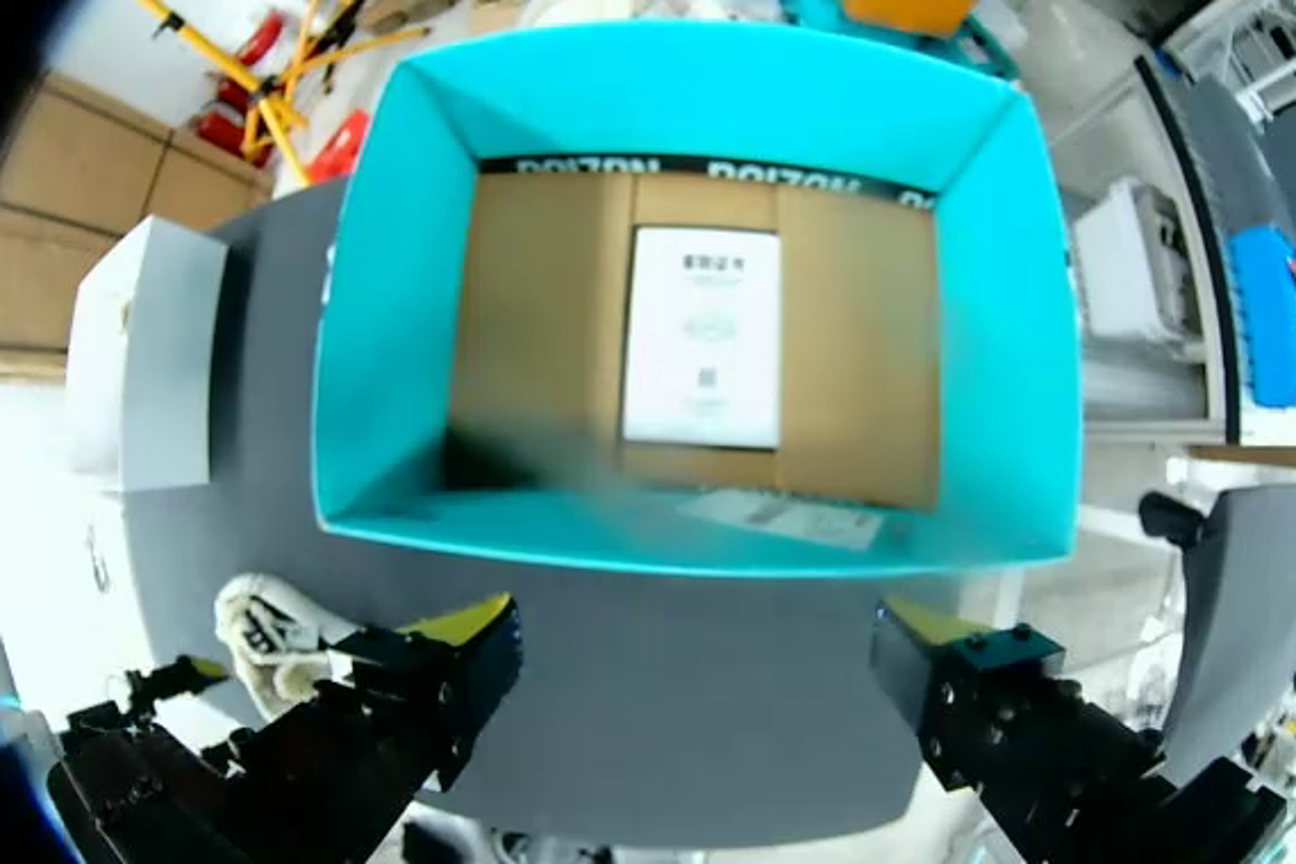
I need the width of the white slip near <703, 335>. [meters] 0.112 m.
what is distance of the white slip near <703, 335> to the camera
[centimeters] 34.8 cm.
